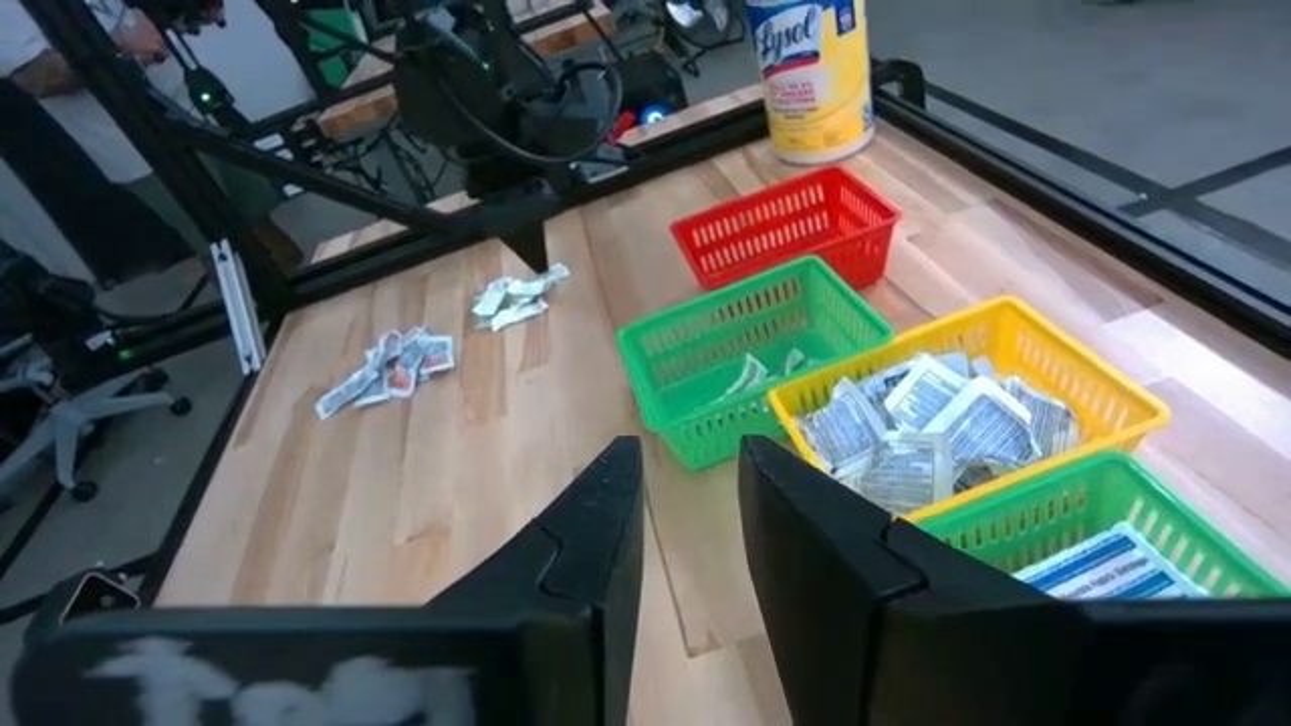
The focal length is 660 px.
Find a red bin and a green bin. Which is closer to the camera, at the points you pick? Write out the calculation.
Red bin: pixel (817, 214), depth ≈ 56.3 cm
Green bin: pixel (791, 309), depth ≈ 47.5 cm
Depths: 47.5 < 56.3
Closer: green bin
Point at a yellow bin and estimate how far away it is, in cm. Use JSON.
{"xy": [1001, 331], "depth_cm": 37.4}
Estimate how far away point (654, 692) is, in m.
0.317
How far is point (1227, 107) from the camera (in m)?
2.051
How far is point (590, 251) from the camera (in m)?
0.679
